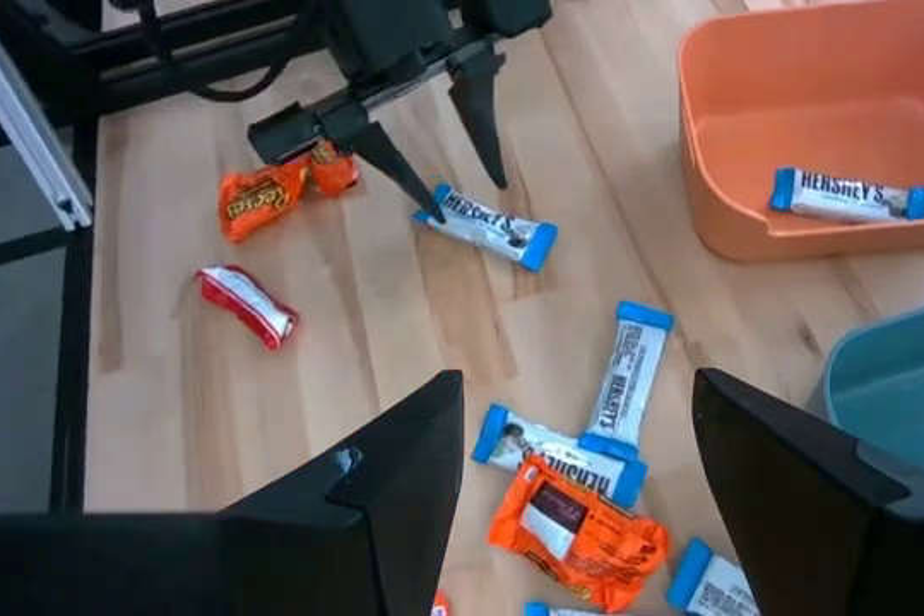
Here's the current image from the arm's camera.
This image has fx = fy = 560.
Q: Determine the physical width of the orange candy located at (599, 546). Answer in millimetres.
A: 47 millimetres
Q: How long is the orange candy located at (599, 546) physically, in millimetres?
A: 84 millimetres
